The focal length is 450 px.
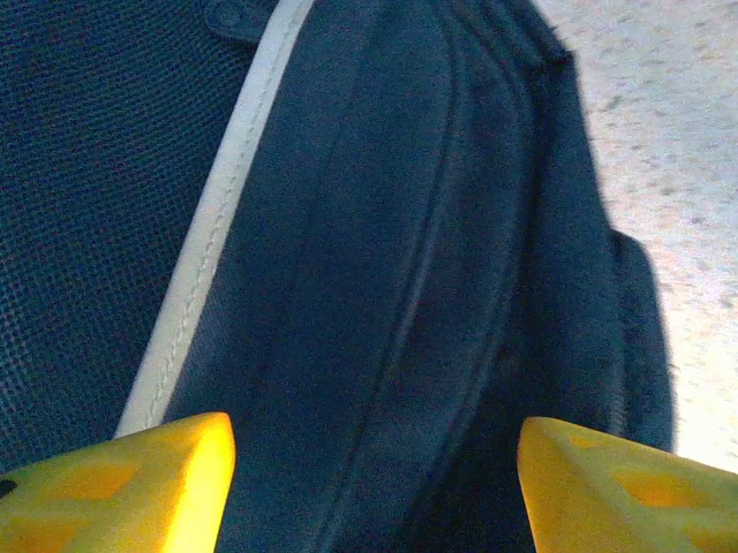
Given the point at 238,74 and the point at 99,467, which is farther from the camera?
the point at 238,74

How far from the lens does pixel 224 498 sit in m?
0.091

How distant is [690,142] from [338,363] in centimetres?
18.2

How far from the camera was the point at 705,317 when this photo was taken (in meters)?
0.185

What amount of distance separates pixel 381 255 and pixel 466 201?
1.12 inches

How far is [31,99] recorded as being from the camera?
11.8 cm

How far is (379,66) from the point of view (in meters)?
0.124

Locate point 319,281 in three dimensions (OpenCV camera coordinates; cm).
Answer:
(-1.3, 0.2, 11.7)

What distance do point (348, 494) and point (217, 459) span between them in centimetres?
4.1

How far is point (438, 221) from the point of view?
0.120m

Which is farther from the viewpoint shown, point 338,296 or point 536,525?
point 338,296

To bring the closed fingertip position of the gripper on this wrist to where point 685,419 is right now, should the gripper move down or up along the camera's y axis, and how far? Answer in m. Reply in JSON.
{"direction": "down", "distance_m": 0.025}

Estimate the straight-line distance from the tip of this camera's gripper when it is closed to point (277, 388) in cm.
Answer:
3.3

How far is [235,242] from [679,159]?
0.612 ft

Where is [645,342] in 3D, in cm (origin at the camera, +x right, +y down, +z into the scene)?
(7.6, 1.8, 12.3)

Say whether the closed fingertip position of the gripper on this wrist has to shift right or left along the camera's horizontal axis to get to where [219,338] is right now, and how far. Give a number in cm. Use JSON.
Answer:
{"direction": "left", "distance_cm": 4.0}

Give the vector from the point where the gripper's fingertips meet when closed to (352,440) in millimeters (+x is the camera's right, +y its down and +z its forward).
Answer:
(-5, 7, 19)

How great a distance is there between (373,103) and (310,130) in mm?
19

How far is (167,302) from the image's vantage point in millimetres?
114

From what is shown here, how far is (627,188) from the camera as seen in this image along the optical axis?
18.8 cm

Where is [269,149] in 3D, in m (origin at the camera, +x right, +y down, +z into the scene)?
(-0.027, -0.035, 0.122)

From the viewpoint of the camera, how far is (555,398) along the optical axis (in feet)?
0.391

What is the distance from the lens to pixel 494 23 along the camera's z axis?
0.443ft

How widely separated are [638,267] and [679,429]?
0.100 metres

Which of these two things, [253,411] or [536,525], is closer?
[536,525]
